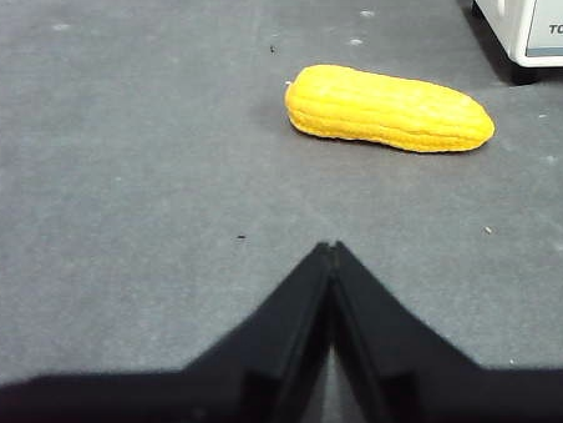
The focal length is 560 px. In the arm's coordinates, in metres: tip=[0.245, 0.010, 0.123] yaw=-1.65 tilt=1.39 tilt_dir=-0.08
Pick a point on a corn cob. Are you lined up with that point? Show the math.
Corn cob: pixel (389, 109)
Going straight down, the gripper lands: below the image
Offset right in the image: about 0.036 m
Offset up in the image: about 0.224 m
Image right, in the arm's axes = (cos(yaw), sin(yaw)) = (cos(-1.65), sin(-1.65)) = (-0.079, -0.997)
Image up, in the arm's axes = (-sin(yaw), cos(yaw)) = (0.997, -0.079)
Move = offset right * image right + offset up * image up = 0.036 * (-0.079, -0.997) + 0.224 * (0.997, -0.079) = (0.220, -0.054) m
Target = tip + move = (0.245, 0.010) + (0.220, -0.054) = (0.465, -0.044) m
Distance to move = sqrt(0.220^2 + (-0.054)^2) = 0.227 m
Lined up (within 0.02 m)? 0.227 >= 0.02, so no
